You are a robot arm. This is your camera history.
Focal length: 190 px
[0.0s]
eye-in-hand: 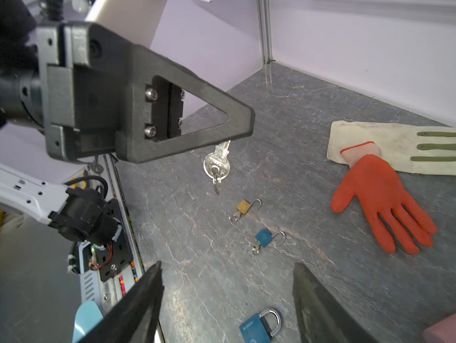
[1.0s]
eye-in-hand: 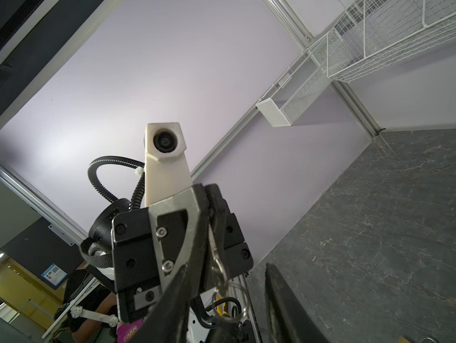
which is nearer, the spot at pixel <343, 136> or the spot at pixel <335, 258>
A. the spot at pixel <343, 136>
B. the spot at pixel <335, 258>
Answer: B
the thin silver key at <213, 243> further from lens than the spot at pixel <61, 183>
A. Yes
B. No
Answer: B
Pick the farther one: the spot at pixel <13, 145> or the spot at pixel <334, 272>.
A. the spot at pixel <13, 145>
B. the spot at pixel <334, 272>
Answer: A
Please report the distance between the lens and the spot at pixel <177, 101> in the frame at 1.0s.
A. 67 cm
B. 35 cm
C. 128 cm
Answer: A
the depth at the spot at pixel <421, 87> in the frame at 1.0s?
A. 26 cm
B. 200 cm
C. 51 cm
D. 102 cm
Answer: C
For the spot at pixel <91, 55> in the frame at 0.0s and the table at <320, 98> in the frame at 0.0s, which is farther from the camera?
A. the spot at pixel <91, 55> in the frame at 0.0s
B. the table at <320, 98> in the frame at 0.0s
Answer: B
